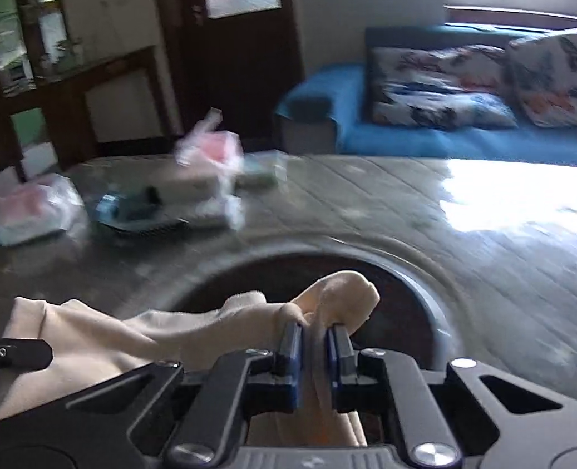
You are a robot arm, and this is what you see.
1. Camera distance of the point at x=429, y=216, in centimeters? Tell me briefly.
From the viewpoint of this photo, the point at x=429, y=216 is 42.8 centimeters away.
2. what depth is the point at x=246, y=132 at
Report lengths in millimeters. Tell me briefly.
The estimated depth of the point at x=246, y=132 from the camera is 2669 millimeters.
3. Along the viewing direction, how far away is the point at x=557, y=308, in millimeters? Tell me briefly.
From the lens, the point at x=557, y=308 is about 281 millimeters away.
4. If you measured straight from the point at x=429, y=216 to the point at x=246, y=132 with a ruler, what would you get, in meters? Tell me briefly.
The point at x=429, y=216 and the point at x=246, y=132 sit about 2.375 meters from each other.
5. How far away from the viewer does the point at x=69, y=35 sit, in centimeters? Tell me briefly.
Measured from the camera, the point at x=69, y=35 is 244.4 centimeters away.
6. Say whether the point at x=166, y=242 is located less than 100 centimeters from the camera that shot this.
yes
